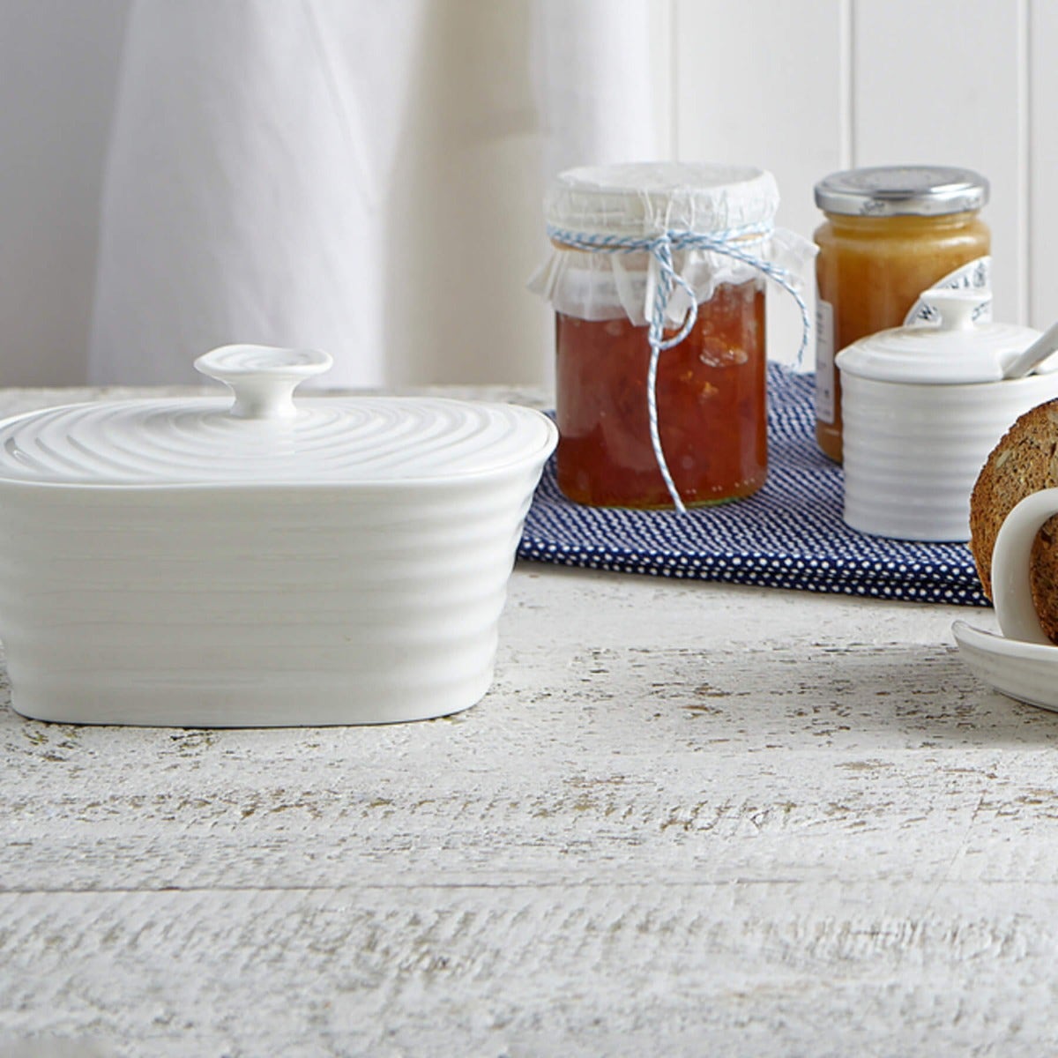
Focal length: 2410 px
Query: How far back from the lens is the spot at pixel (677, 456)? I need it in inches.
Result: About 38.1 inches.
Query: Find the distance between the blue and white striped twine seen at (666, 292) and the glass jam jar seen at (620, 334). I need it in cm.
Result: About 2.9 centimetres.
